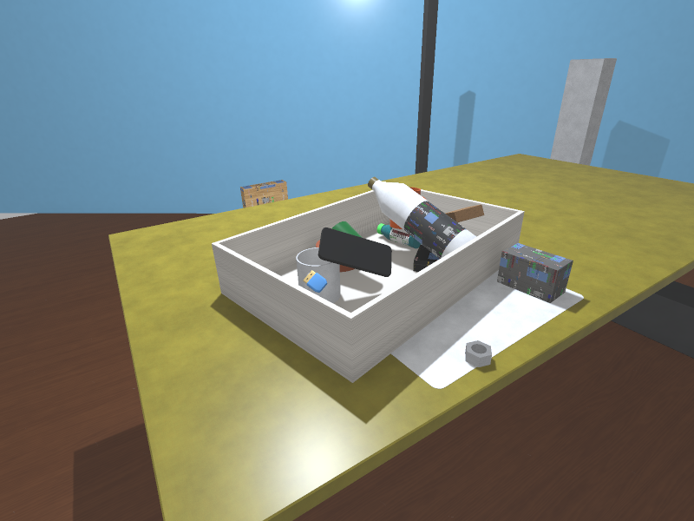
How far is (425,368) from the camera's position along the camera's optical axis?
0.62 metres

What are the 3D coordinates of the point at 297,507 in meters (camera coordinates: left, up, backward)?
(0.057, -0.280, -0.437)

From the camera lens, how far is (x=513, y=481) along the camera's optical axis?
4.248 feet

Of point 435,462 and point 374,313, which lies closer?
point 374,313

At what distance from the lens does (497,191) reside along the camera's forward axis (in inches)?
58.45

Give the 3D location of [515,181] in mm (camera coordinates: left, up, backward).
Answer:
(-701, 326, -1600)

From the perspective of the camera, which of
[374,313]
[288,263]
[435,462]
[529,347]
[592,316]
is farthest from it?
[435,462]

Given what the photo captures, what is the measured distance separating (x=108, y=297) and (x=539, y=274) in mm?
2539

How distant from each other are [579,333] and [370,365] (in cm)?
39.6

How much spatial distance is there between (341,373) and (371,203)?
0.62 meters

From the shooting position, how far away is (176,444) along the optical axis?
0.51 meters

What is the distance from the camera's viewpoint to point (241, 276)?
0.75 m

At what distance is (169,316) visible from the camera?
0.77m

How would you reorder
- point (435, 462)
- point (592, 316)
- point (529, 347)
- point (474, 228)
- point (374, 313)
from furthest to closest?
point (435, 462), point (474, 228), point (592, 316), point (529, 347), point (374, 313)

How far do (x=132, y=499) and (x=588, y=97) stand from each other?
3.00m

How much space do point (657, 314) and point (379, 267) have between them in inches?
72.43

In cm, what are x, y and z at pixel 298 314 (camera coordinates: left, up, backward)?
(8.0, -9.0, -64.2)

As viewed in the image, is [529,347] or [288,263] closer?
[529,347]

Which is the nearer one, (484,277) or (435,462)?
(484,277)

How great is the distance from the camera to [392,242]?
106.5 centimetres

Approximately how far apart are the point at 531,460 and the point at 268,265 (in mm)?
1178

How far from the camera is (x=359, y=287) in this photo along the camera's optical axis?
0.85m

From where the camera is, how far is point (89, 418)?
158.2 centimetres
